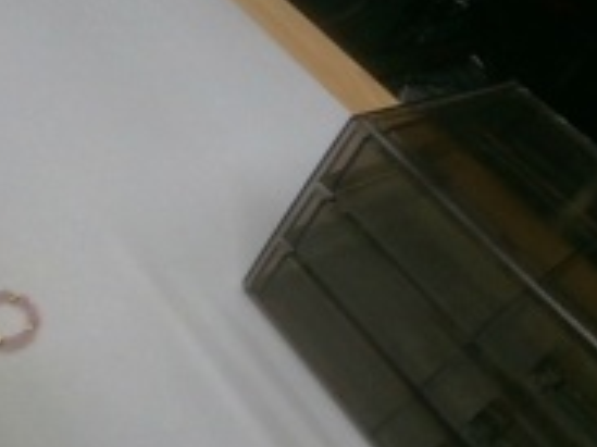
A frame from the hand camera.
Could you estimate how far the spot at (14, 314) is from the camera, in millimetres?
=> 260 millimetres
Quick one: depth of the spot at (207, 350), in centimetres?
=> 29.1 centimetres
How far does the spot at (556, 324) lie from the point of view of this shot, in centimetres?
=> 23.9 centimetres
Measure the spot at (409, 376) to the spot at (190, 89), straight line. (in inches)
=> 8.5 inches
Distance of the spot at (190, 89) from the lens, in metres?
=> 0.411 metres
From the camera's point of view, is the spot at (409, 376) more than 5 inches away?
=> yep
